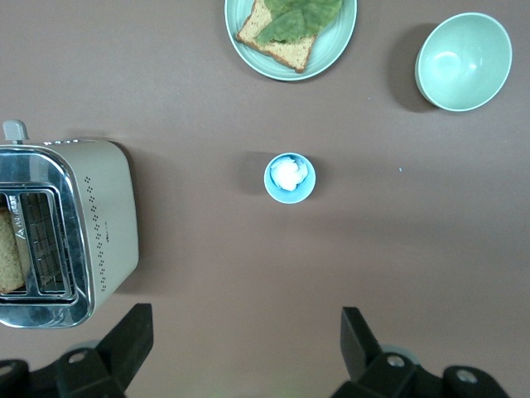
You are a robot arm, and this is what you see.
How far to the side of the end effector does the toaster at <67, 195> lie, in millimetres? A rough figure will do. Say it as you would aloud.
Two hundred forty millimetres to the left.

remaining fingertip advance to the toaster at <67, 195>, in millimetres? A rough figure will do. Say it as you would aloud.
Two hundred thirty-eight millimetres.

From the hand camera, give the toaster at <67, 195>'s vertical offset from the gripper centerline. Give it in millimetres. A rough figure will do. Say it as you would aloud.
Fifty-one millimetres up.

